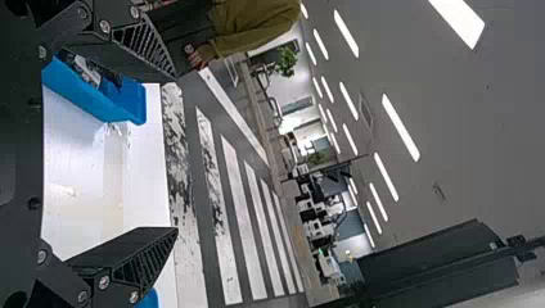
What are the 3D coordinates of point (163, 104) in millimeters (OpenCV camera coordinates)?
(-1067, -456, 2629)

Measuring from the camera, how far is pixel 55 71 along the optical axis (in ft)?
1.375

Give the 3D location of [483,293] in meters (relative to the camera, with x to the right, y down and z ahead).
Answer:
(1.045, 0.712, 1.397)

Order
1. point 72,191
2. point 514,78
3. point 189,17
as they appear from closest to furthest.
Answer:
point 72,191 < point 189,17 < point 514,78

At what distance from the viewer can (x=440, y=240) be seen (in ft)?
4.920

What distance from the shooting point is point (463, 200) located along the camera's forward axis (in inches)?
137.30

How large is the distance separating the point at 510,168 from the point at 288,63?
6.944 metres

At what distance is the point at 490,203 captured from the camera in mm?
2922

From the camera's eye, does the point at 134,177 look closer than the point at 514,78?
Yes

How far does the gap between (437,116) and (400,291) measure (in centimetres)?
271.1

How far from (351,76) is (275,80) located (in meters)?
2.993

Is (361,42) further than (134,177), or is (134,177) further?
(361,42)

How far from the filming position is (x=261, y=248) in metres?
4.015

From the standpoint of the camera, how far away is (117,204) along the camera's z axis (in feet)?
1.719

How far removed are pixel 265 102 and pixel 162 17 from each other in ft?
24.143

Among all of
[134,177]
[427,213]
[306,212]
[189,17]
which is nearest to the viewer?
[134,177]

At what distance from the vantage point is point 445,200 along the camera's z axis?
3.992m

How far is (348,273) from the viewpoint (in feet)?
34.523

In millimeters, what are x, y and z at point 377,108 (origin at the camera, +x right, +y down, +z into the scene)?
(2038, -902, 5655)

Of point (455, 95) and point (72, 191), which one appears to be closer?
point (72, 191)

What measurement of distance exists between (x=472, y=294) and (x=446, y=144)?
2.471m

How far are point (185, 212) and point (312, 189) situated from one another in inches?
300.82

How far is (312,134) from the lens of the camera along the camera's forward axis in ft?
28.641
